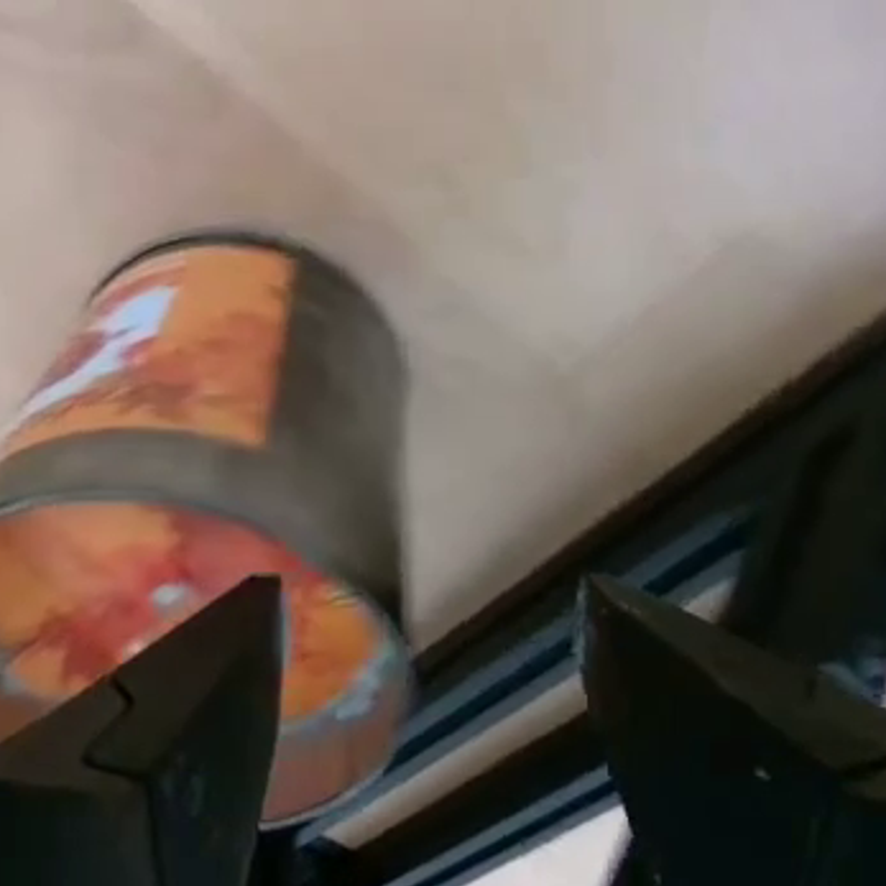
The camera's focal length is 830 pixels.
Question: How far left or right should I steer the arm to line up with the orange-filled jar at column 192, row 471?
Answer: Maybe 1.3 inches to the left.

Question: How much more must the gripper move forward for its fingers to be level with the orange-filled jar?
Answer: 0.5 inches from the fingertips.

